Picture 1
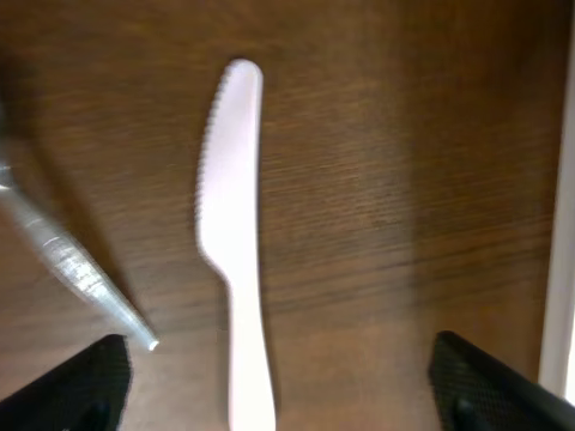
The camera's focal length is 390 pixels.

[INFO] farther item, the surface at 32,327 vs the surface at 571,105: The surface at 32,327.
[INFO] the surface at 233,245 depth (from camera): 15 centimetres.
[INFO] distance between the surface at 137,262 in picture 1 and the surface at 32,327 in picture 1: 6 centimetres.
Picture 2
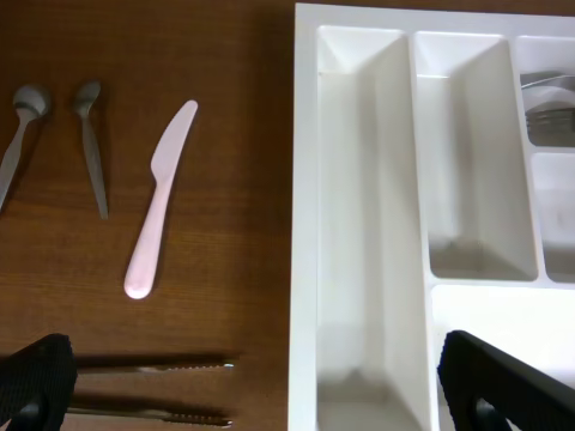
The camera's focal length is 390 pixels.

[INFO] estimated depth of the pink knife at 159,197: 31 centimetres.
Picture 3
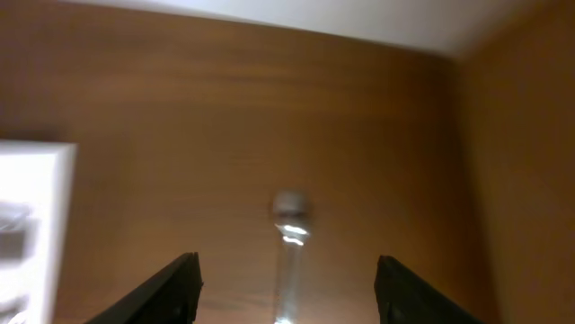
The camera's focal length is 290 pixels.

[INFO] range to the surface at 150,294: 6 centimetres.
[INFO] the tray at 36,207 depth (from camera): 29 centimetres.
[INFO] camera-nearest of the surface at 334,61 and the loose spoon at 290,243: The loose spoon at 290,243.
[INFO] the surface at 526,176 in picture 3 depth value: 44 centimetres.
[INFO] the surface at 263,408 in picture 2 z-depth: 28 centimetres.
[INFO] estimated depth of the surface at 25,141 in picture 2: 31 centimetres.
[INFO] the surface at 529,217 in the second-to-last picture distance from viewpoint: 29 centimetres.
